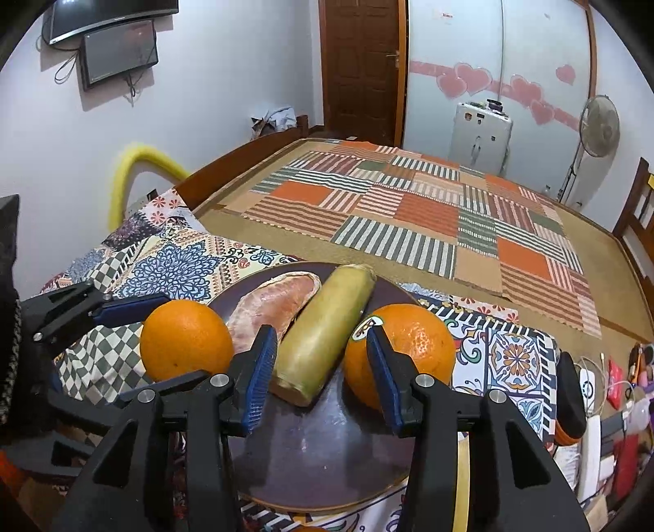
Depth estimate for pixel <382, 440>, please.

Around 0.127 meters

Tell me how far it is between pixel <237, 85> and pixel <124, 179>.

Around 1.013 meters

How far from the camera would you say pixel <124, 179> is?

Around 0.901 meters

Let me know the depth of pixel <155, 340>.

Around 0.118 meters

